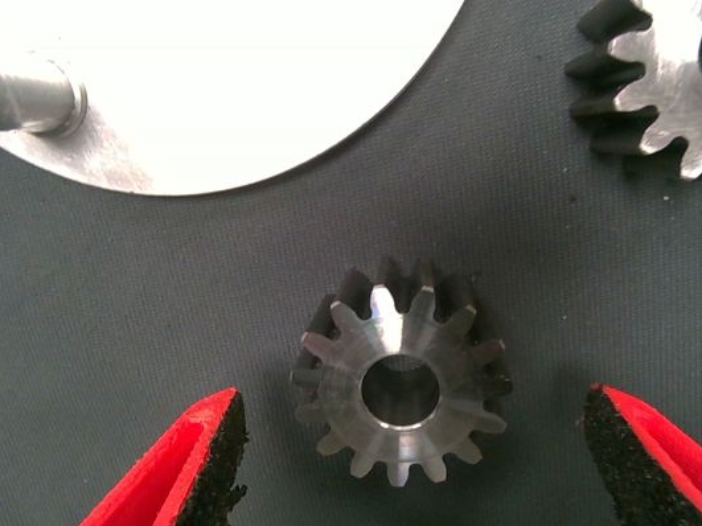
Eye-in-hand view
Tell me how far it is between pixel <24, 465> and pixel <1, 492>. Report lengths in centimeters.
It's about 1.3 cm.
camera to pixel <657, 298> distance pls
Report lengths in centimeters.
Looks like 11.9 cm.
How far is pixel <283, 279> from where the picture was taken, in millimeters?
The depth is 126 mm.
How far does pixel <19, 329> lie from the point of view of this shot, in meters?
I'd say 0.138 m.
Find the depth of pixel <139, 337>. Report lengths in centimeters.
It's roughly 13.4 cm from the lens.
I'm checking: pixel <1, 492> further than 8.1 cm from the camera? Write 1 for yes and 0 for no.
1
